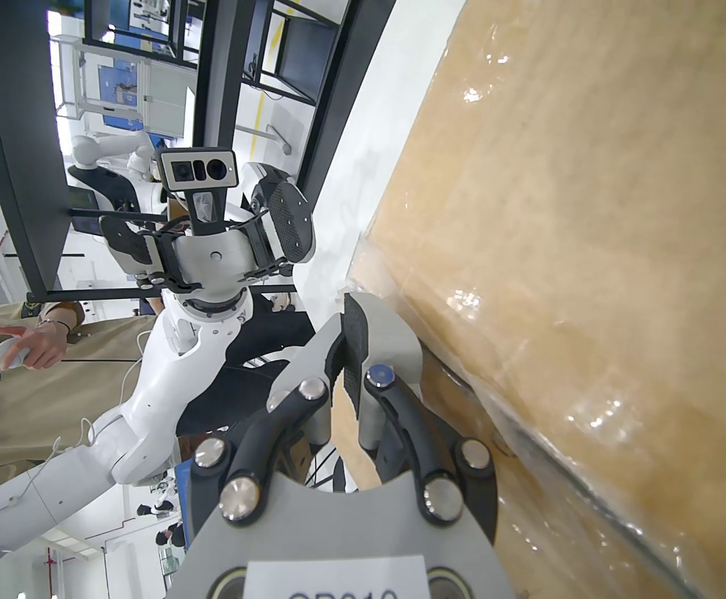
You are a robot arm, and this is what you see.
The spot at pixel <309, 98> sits 120.7cm from the camera.
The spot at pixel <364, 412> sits 8.2cm from the camera.
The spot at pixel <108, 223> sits 14.5cm from the camera.
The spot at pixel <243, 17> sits 37.0cm from the camera.
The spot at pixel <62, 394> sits 58.5cm from the camera.
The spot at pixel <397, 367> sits 8.9cm from the camera.
